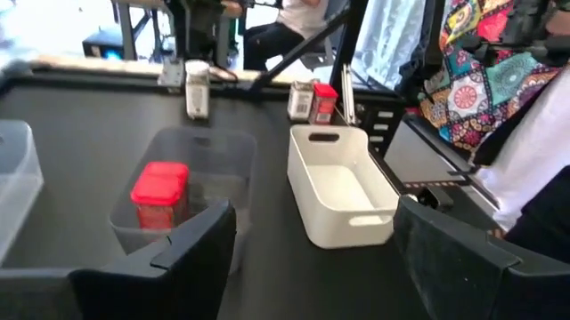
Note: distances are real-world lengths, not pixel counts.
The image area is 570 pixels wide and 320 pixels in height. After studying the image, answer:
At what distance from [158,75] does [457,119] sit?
2.373 meters

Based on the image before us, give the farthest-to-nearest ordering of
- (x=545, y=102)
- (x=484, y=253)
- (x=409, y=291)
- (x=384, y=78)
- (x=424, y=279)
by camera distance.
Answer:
(x=384, y=78), (x=545, y=102), (x=409, y=291), (x=424, y=279), (x=484, y=253)

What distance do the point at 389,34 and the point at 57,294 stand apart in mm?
3565

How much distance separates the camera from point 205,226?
79mm

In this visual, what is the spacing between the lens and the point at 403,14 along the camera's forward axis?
9.487 ft

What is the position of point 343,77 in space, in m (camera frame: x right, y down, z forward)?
(0.144, -0.222, 0.745)

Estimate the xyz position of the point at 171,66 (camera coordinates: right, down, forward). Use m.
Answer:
(-0.306, -0.257, 0.756)

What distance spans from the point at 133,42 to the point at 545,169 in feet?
8.703

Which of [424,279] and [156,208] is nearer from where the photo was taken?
[424,279]

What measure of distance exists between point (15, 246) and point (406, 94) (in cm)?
90.2

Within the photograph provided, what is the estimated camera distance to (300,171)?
0.415m

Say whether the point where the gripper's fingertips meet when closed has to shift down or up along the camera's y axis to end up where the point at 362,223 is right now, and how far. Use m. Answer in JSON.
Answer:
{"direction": "down", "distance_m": 0.057}

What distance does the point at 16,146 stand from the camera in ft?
1.221

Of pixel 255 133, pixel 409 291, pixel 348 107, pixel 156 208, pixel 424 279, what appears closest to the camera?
pixel 424 279

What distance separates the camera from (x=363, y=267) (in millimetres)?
373

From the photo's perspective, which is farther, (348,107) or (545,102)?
(545,102)

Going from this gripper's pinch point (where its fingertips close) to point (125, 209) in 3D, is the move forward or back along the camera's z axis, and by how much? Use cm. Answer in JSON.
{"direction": "forward", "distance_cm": 18.2}

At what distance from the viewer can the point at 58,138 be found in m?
0.476

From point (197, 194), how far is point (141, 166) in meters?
0.105

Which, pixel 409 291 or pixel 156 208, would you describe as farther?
pixel 409 291

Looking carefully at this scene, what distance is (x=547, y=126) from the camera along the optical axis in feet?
5.774

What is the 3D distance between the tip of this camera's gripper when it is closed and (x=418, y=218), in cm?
3.7

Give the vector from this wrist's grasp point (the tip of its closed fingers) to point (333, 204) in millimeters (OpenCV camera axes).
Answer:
(63, 45, 349)

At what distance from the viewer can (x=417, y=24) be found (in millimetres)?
2737

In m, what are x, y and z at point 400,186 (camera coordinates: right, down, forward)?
(0.206, 0.042, 0.526)

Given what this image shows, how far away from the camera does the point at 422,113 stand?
2.703 meters

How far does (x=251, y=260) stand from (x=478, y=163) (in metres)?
2.386
